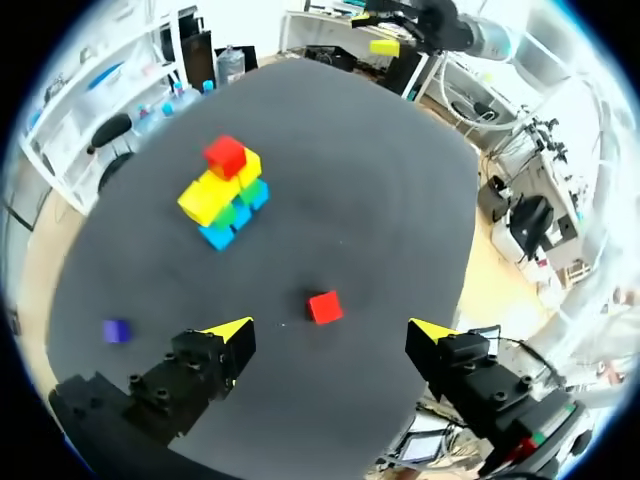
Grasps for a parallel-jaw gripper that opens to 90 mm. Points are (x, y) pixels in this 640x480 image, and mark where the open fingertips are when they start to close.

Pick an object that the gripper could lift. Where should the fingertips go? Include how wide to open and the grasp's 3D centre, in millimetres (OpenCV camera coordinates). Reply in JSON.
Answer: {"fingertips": [[301, 315], [343, 302]], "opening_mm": 53, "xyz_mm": [-8, 77, 243]}

